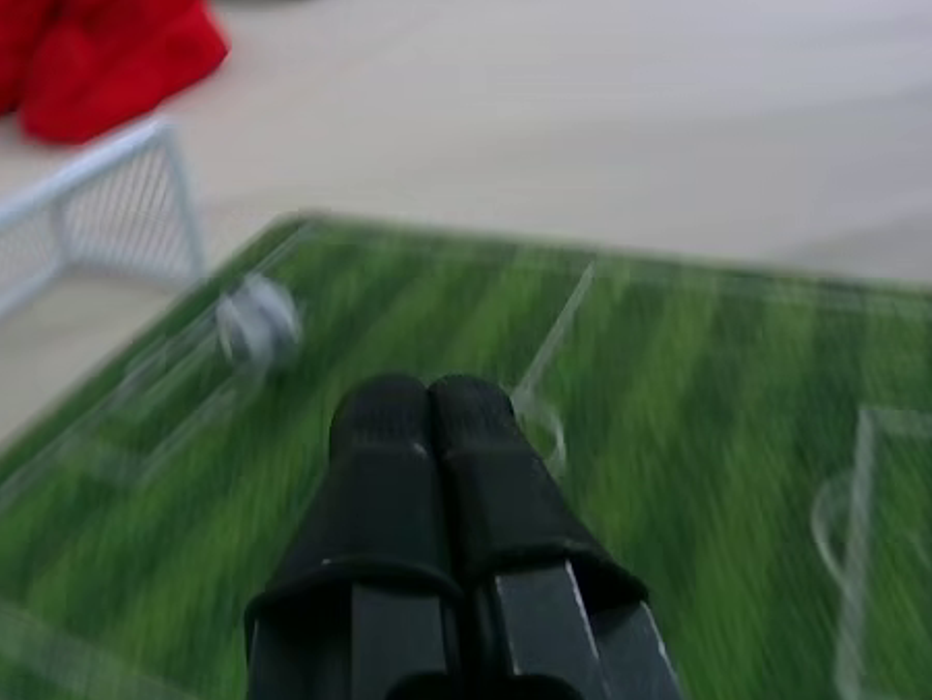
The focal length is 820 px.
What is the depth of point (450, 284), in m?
0.25
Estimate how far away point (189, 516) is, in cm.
18.2
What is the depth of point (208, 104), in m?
0.47
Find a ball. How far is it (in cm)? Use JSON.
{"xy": [255, 313], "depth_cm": 21.8}
